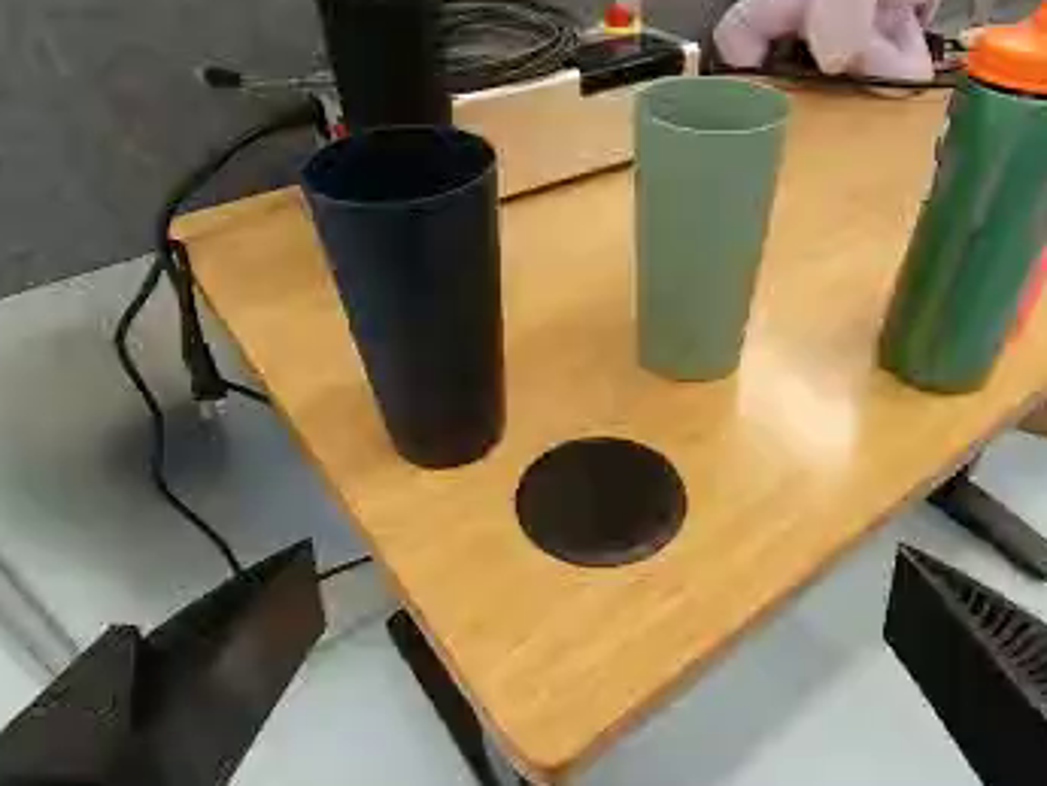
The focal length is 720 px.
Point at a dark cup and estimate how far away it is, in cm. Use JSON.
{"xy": [393, 207], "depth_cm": 29.4}
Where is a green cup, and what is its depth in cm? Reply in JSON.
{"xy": [684, 247], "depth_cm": 40.2}
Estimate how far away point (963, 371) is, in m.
0.443
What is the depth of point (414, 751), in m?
0.924
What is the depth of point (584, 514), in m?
0.380
